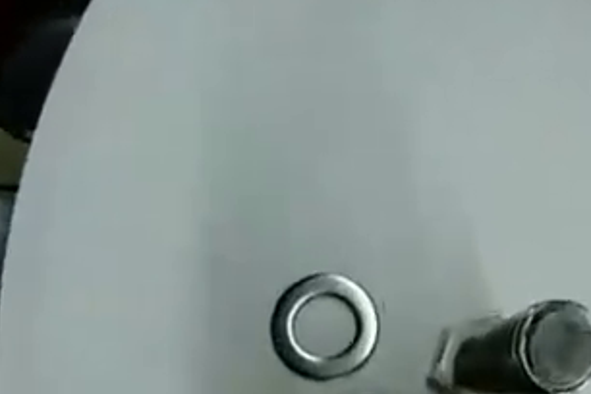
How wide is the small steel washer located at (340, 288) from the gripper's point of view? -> ~0.036 m
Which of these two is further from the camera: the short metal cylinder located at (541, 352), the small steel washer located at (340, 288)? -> The small steel washer
